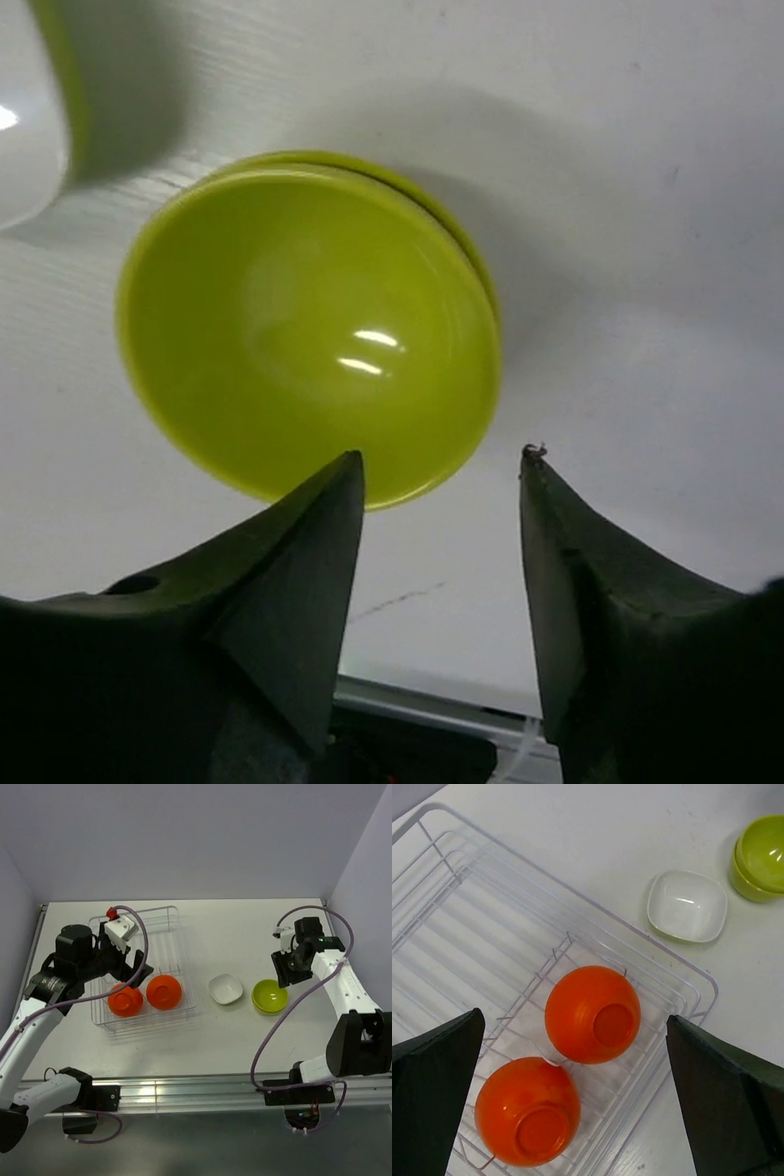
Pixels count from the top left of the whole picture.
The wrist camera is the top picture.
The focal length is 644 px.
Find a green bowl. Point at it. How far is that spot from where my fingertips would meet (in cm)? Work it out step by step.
Where the fingertips would meet: at (439, 468), depth: about 14.9 cm
Green bowl: at (311, 327), depth: about 22.9 cm
Ahead = object depth - fingertip depth = 22.9 - 14.9 = 8.0 cm
Right of the fingertips: about -4.9 cm
Down from the fingertips: about -4.0 cm
Distance = sqrt(ahead^2 + right^2 + down^2) = sqrt(8.0^2 + (-4.9)^2 + (-4.0)^2) = 10.2 cm
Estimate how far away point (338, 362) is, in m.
0.23
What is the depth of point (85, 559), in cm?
31.3
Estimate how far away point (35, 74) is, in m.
0.20
